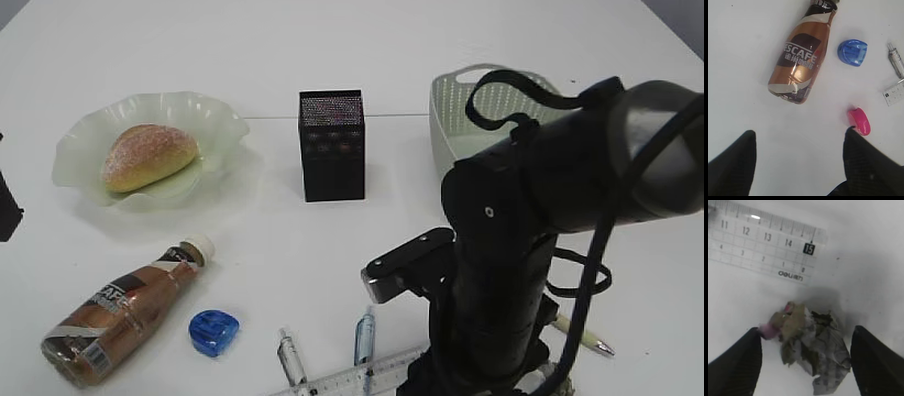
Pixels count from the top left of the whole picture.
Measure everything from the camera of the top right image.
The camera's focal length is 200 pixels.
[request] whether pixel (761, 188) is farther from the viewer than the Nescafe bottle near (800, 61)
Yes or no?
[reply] Yes.
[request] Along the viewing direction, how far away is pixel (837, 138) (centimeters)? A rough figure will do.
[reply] Roughly 34 cm.
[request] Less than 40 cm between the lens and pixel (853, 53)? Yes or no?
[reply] Yes.
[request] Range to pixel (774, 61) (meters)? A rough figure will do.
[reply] Roughly 0.29 m.
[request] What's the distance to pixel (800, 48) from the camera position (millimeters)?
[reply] Roughly 244 mm.
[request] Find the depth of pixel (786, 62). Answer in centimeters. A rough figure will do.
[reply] Roughly 25 cm.
